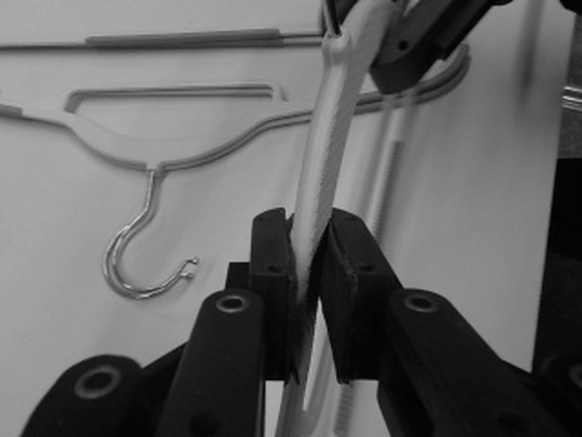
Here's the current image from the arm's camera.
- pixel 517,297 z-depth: 20.2 centimeters.
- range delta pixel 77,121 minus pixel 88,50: -4.1 centimeters.
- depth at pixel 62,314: 19.9 centimeters.
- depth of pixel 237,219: 22.5 centimeters.
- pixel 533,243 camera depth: 21.6 centimeters.
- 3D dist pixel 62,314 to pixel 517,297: 23.2 centimeters.
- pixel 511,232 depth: 21.9 centimeters.
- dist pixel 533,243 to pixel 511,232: 1.2 centimeters.
